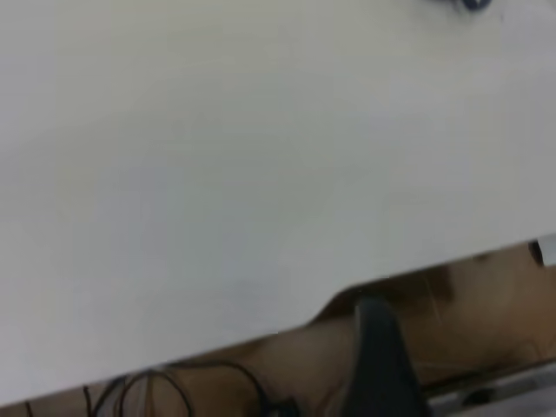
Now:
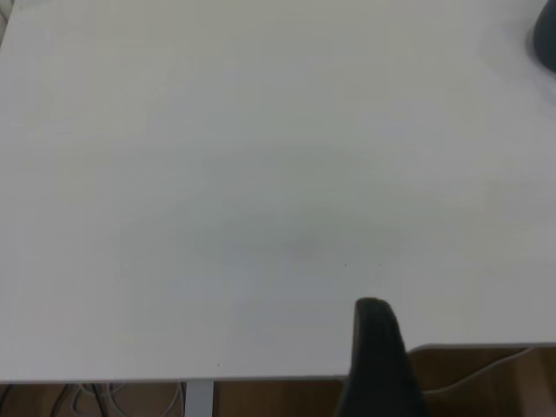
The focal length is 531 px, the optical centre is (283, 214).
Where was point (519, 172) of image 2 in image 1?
[405, 106]
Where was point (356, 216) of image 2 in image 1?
[265, 183]
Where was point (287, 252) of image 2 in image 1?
[208, 233]
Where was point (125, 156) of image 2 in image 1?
[18, 169]
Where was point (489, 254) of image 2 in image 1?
[390, 193]
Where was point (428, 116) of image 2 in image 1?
[314, 64]
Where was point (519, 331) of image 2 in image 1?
[424, 258]
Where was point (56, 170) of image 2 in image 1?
out of view
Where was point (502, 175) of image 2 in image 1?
[391, 112]
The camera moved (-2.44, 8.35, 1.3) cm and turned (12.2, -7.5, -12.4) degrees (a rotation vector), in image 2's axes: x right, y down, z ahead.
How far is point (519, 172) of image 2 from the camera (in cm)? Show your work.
Same point in image 1: (405, 106)
Lens distortion: small
With the camera's turn undone = (405, 106) rotated by (-12.2, 7.5, 12.4) degrees = (487, 255)
Disparity in y = 255 - 172 = 83 px
Pixels from centre = 255 - 214 = 41 px
Depth = (focal length * move down - pixels from centre * move ahead) / disparity = (531 * 8.35 - 41 * 1.3) / 83 = (4433.85 - 53.3) / 83 = 4380.55 / 83 = 52.8 cm
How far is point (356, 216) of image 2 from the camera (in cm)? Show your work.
Same point in image 1: (265, 183)
Lens distortion: small
With the camera's turn undone = (265, 183) rotated by (-12.2, 7.5, 12.4) degrees = (329, 301)
Disparity in y = 301 - 216 = 85 px
Pixels from centre = 301 - 214 = 87 px
Depth = (focal length * move down - pixels from centre * move ahead) / disparity = (531 * 8.35 - 87 * 1.3) / 85 = (4433.85 - 113.1) / 85 = 4320.75 / 85 = 50.8 cm
